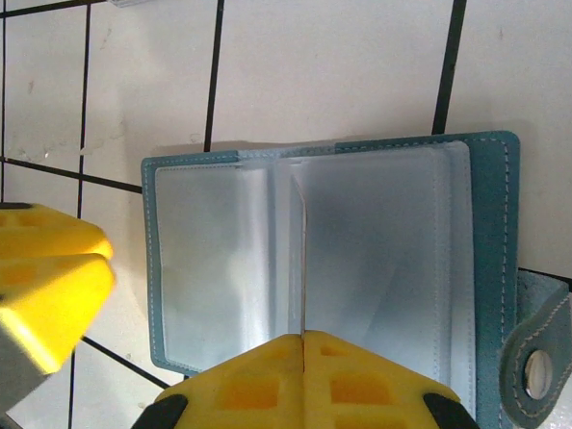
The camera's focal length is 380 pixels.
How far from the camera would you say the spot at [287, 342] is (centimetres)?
Approx. 8.4 centimetres
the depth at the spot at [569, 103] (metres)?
Approx. 0.103 metres
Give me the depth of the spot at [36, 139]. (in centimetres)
Approx. 25.3 centimetres
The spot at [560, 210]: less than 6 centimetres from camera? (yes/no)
No
